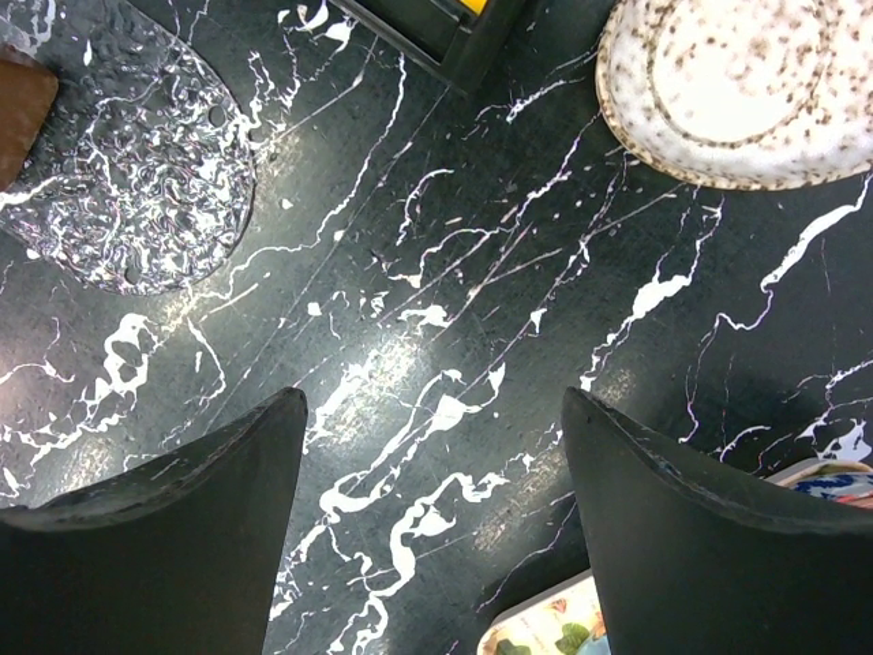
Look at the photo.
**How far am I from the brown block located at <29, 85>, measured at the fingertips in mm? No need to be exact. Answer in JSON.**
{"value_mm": 213}

